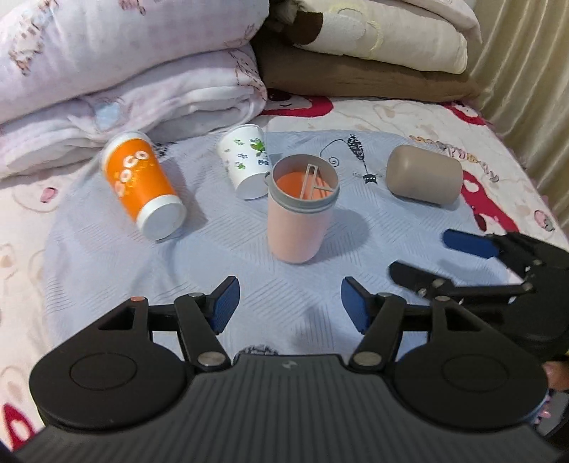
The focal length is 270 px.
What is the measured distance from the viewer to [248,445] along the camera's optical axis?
3.5cm

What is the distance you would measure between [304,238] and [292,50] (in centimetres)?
43.7

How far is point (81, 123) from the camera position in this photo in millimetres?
326

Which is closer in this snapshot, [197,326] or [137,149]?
[197,326]

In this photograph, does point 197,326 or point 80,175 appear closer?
point 197,326

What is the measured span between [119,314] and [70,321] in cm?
24.7

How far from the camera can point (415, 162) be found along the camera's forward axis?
0.32 meters

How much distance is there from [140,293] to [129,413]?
0.25 m

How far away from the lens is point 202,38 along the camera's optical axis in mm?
314

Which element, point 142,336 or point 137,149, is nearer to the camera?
point 142,336

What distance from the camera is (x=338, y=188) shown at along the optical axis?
8.36 inches

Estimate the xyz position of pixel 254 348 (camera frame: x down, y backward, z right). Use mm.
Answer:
(125, -234, -32)

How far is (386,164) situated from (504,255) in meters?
0.29

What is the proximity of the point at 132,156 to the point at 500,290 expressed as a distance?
0.37 meters

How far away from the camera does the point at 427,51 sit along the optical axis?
1.524ft

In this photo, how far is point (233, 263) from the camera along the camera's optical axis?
0.947ft

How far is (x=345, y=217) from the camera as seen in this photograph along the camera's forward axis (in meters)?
0.34

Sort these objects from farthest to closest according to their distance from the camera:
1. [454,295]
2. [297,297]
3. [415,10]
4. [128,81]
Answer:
[415,10]
[128,81]
[297,297]
[454,295]

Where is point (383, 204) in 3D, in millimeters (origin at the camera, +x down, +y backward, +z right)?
(-21, -359, 136)

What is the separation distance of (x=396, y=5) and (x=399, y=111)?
264 mm

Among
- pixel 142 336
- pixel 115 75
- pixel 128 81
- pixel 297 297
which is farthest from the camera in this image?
pixel 128 81

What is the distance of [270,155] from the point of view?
0.40 metres

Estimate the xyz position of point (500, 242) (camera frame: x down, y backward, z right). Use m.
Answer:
(0.018, -0.162, 0.171)
